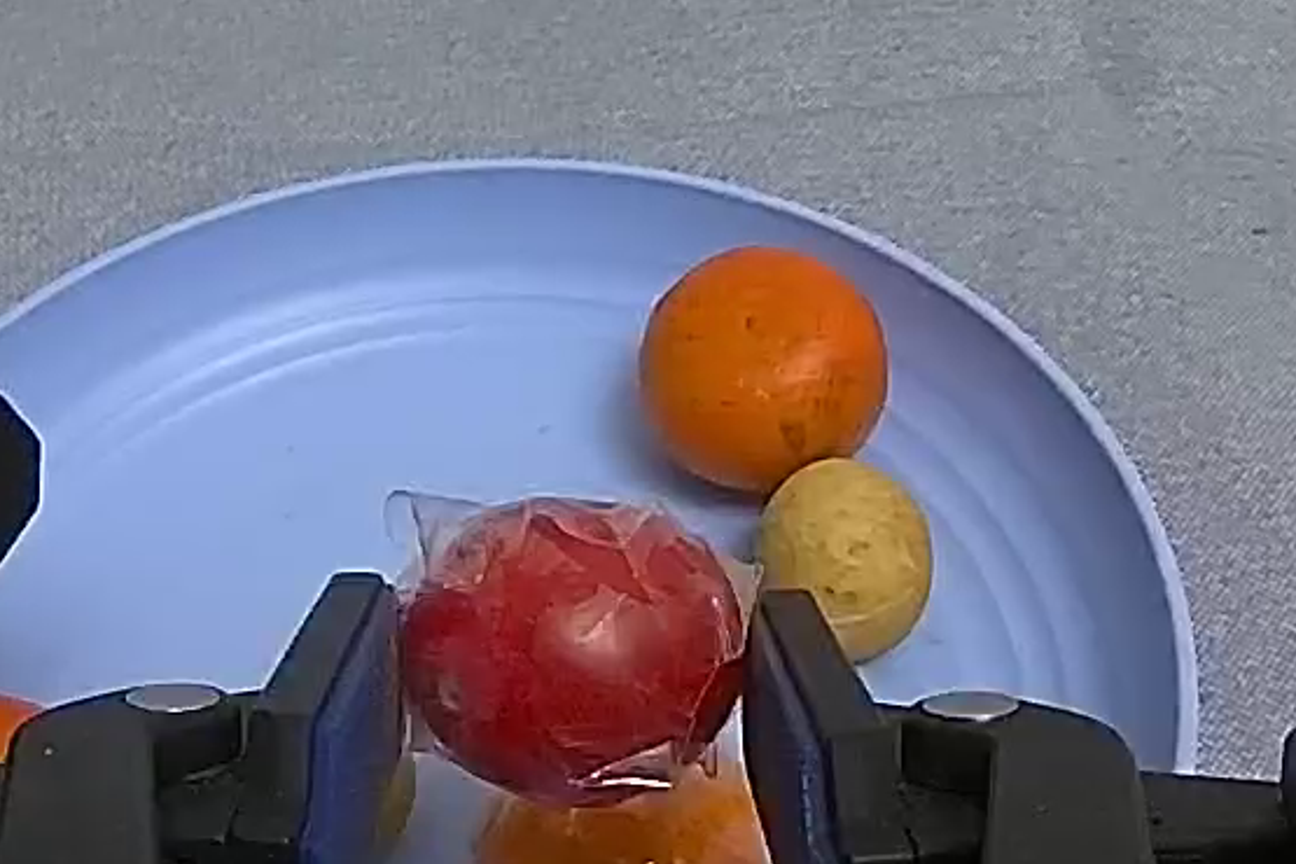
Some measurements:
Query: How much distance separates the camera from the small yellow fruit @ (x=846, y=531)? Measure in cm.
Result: 24.4 centimetres
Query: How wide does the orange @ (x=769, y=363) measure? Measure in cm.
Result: 3.8 centimetres
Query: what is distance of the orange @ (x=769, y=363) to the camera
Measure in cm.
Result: 26.2 centimetres
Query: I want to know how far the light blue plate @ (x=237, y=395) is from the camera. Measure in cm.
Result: 29.4 centimetres
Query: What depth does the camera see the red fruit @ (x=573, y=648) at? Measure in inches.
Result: 5.3 inches
